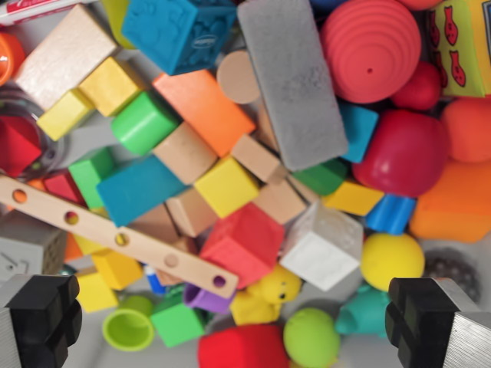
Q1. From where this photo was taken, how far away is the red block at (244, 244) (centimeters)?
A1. around 35.0 cm

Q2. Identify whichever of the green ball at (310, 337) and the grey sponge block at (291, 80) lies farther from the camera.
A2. the green ball

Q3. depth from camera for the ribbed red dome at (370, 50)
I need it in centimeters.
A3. around 28.3 cm

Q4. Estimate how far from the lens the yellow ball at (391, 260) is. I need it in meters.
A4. around 0.372 m

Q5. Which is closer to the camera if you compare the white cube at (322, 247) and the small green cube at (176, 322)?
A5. the white cube

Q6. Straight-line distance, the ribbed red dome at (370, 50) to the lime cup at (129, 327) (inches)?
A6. around 15.1 in

